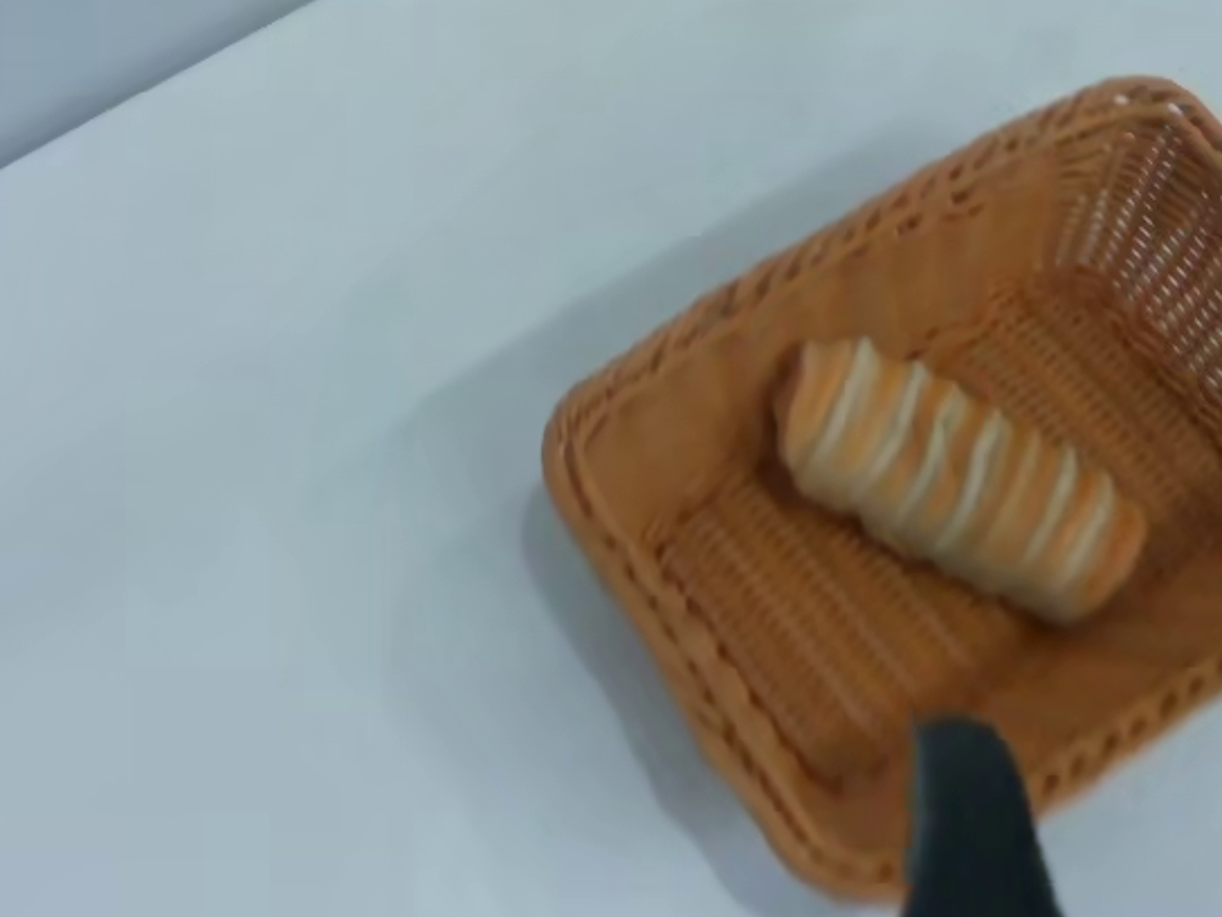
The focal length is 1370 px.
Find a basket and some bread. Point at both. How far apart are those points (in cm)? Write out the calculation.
Basket: pixel (1108, 268), depth ≈ 54.2 cm
Bread: pixel (953, 482), depth ≈ 46.8 cm
Difference in the image plane ≈ 11.2 cm
Depth difference = 54.2 - 46.8 = 7.4 cm
Straight-line distance = √(difference in the image plane² + depth difference²) = √(11.2² + 7.4²) = 13.4 cm
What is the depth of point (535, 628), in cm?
47.6
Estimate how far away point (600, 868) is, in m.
0.447
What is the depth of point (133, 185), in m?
0.533
